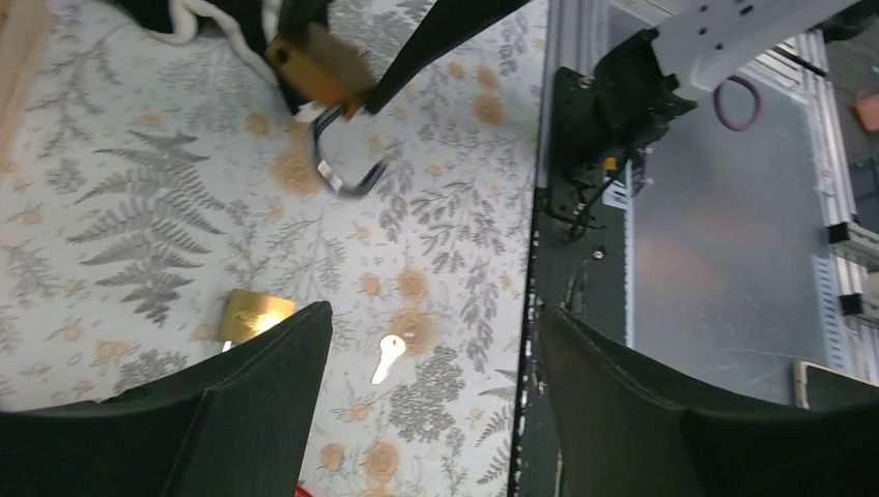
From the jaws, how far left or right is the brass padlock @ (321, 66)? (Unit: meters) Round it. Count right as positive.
-0.04
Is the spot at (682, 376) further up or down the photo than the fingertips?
down
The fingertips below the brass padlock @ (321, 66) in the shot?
yes
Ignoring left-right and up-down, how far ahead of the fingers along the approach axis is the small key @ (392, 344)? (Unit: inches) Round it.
4
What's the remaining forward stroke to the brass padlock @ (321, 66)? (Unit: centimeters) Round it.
7
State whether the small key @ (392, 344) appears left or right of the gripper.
left
